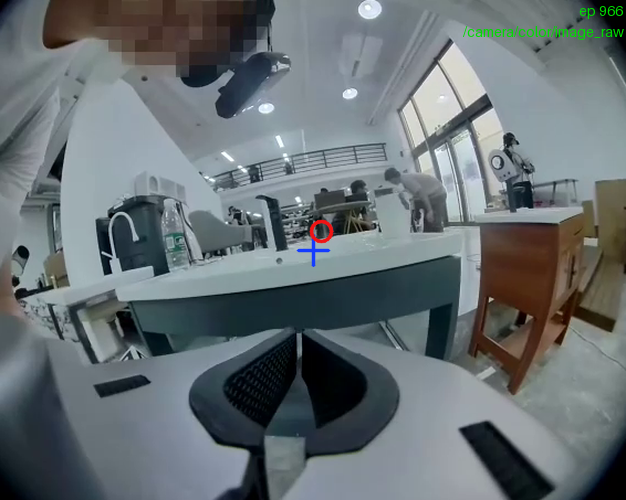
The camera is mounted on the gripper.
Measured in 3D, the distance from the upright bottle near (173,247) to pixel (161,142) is 11.5 feet.
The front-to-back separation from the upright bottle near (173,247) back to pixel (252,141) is 15.1 feet.
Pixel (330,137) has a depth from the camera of 17.9 feet.
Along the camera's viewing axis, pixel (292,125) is 16.0 feet out.
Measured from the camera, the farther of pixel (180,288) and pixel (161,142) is pixel (161,142).
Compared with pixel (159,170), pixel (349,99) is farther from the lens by 7.8 feet.
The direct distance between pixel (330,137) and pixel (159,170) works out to 18.1 feet.
